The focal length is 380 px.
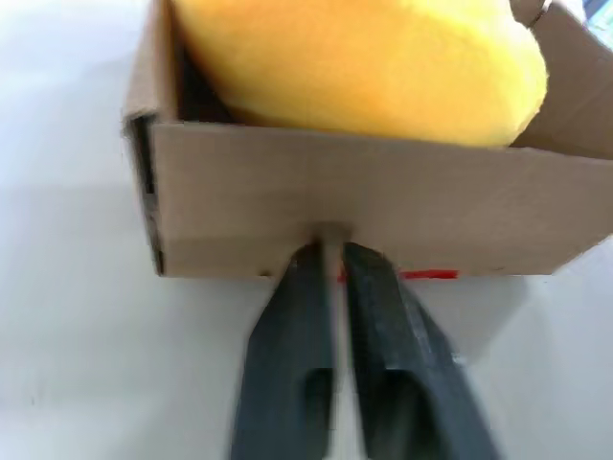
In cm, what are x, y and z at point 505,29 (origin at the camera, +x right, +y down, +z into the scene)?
(4.6, -4.7, 8.6)

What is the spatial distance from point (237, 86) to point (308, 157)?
2.8cm

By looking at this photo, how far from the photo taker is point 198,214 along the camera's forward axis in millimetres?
79

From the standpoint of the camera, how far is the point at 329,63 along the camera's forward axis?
76 mm

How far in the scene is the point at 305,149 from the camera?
69 mm

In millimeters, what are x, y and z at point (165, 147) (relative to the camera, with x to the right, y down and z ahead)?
(-24, -14, 63)

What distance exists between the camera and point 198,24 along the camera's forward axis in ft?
0.26

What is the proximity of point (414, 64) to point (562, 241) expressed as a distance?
8.8 cm

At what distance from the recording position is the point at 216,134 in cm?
6.3

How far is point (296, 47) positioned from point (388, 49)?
0.02m

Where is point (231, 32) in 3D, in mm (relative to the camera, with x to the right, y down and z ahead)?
(-15, -41, 76)

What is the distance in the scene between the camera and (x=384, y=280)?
7.2cm

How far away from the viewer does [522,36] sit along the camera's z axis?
0.09m

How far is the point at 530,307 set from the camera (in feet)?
0.48

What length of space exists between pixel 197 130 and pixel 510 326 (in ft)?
0.44

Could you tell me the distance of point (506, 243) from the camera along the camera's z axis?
0.393 ft

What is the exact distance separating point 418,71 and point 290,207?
0.04 metres

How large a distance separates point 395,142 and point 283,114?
1.06 inches
